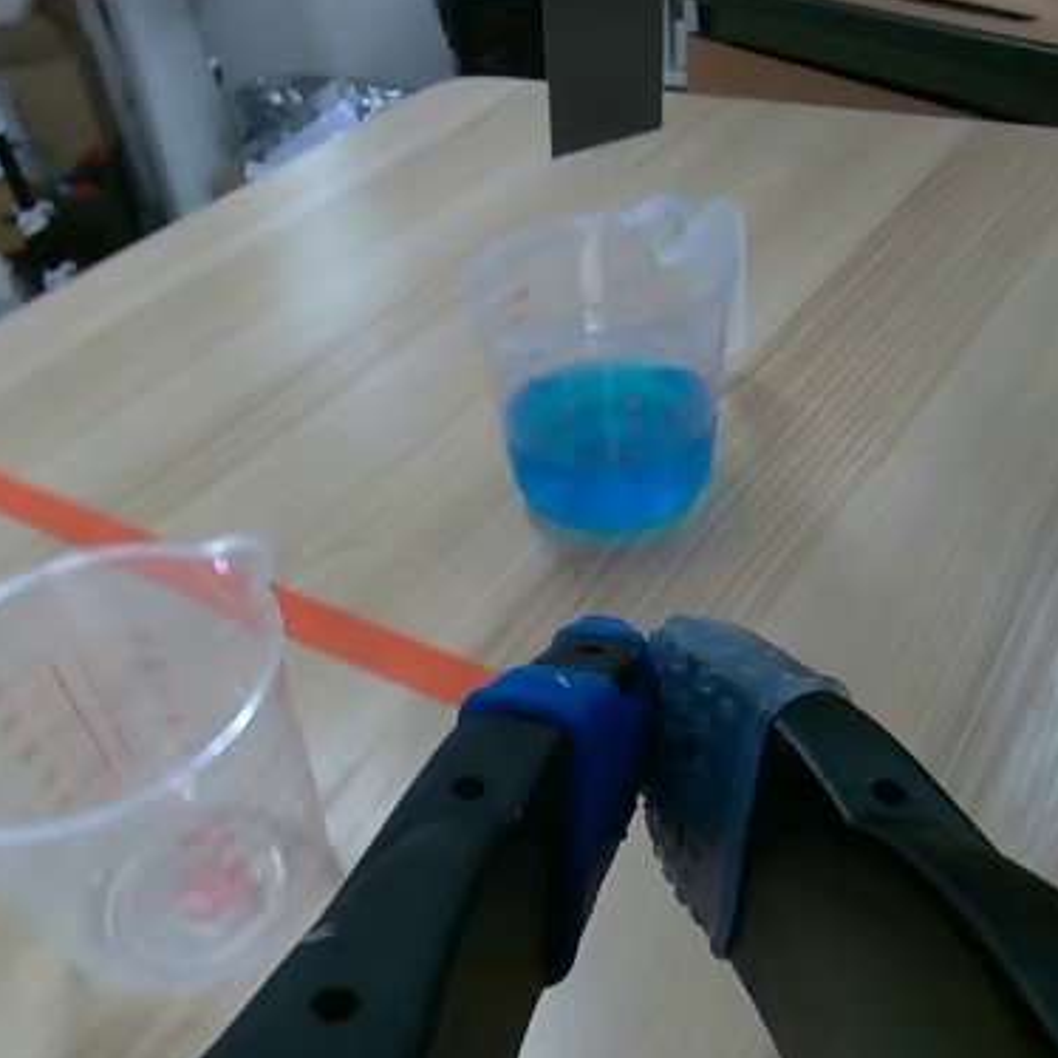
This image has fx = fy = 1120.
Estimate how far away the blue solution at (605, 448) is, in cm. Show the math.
Physical size ≈ 7.2 cm
Endpoints: (507, 448), (711, 448)
Apparent size = 711 − 507 = 204 px
Distance = focal length × physical size ÷ apparent size = 1120 × 7.2 ÷ 204 = 39.5 cm
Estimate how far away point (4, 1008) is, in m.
0.29
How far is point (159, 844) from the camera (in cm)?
23.3
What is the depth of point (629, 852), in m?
0.31
